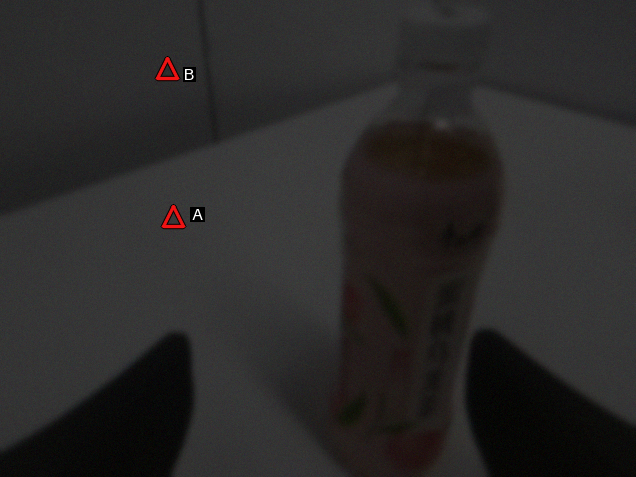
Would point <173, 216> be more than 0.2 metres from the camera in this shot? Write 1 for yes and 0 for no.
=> 1
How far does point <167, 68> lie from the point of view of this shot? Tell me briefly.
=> Roughly 0.62 metres from the viewpoint.
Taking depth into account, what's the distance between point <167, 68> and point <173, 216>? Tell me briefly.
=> Approximately 0.26 metres.
